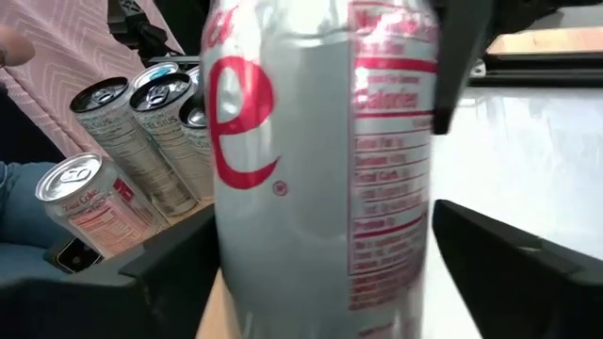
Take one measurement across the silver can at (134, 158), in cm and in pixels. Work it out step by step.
Physical size ~ 15.4 cm
Endpoints: (93, 85), (168, 216)
Apparent size = sqrt((168 - 93)**2 + (216 - 85)**2) = 151 px
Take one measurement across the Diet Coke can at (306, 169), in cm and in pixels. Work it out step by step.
Physical size ~ 5.4 cm
Endpoints: (216, 169), (429, 169)
Apparent size = 429 - 216 = 213 px
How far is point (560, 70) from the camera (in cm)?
45.5
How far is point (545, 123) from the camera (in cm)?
40.7
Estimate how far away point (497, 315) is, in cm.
7.7
